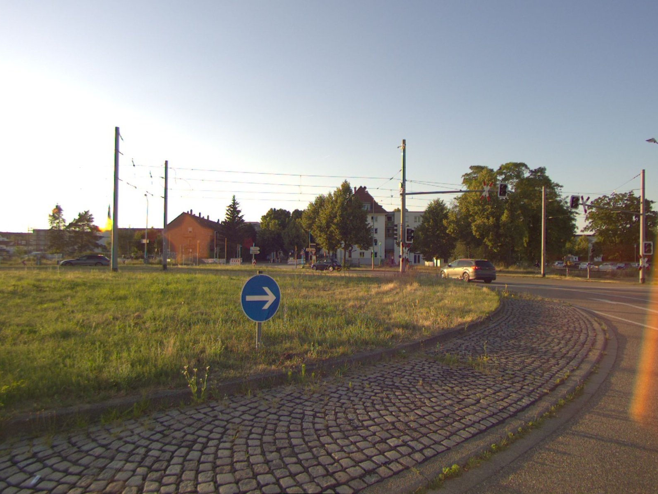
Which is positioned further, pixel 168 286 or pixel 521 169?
pixel 521 169

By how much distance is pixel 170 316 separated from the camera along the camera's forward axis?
6.83m

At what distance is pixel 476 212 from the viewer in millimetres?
47261

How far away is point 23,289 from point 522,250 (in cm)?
6310

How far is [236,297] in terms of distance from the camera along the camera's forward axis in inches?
197

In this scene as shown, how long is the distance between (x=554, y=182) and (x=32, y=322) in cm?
6751

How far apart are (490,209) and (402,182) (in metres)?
23.4

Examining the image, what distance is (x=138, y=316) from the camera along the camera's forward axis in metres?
6.81

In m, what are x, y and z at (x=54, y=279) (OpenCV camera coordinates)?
(-8.58, 0.96, 12.20)

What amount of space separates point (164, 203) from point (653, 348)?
32.3 meters

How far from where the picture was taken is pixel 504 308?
10.9m

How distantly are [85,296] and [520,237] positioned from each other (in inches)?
2081

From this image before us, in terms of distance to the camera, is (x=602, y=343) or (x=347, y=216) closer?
(x=602, y=343)

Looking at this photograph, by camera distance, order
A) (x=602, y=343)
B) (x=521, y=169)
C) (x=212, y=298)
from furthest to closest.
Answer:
1. (x=521, y=169)
2. (x=212, y=298)
3. (x=602, y=343)

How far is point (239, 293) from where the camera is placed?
5.03m

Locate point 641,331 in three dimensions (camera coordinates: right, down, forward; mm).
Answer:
(6319, 1637, 8562)

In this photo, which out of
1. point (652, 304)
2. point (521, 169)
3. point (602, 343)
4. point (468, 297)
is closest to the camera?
point (602, 343)

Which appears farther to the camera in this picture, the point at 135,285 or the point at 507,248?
the point at 507,248

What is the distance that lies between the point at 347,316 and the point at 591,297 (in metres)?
12.6

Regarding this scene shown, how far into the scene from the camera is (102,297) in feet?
29.4

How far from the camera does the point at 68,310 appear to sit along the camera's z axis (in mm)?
7434

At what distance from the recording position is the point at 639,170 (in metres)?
33.6

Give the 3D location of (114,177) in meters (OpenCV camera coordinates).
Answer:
(-12.98, -4.02, 23.79)
